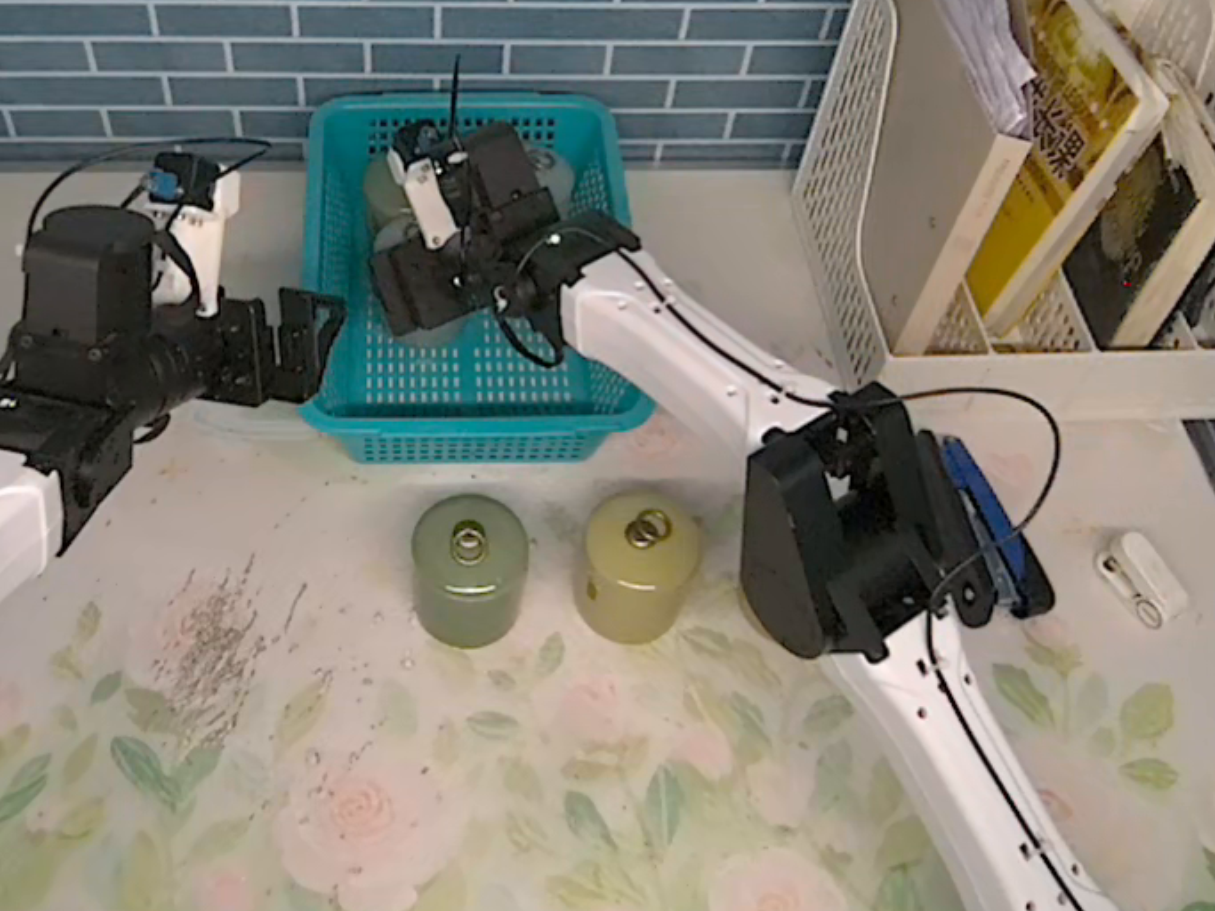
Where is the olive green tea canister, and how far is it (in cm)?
(634, 582), 88.7 cm
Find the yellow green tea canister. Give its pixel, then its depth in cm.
(468, 547), 88.4 cm
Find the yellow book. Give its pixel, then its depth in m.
(1094, 98), 0.945 m
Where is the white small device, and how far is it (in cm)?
(1134, 566), 94.4 cm
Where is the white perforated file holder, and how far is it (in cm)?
(1029, 178), 101.6 cm
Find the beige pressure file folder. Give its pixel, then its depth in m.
(940, 152), 0.834 m
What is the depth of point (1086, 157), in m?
0.956
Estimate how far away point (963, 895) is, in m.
0.696
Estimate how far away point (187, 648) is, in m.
0.934
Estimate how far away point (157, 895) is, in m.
0.830
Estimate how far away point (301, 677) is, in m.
0.921
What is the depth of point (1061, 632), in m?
0.950
